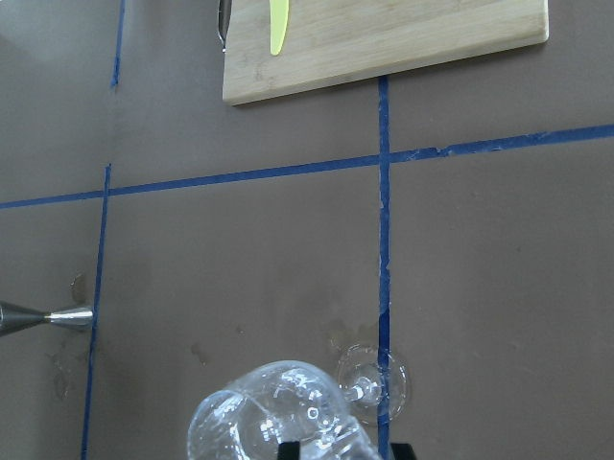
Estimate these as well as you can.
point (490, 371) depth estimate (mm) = 354
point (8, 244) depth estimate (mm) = 717
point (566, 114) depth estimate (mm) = 352
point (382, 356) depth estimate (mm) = 397
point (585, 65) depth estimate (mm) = 350
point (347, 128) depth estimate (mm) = 445
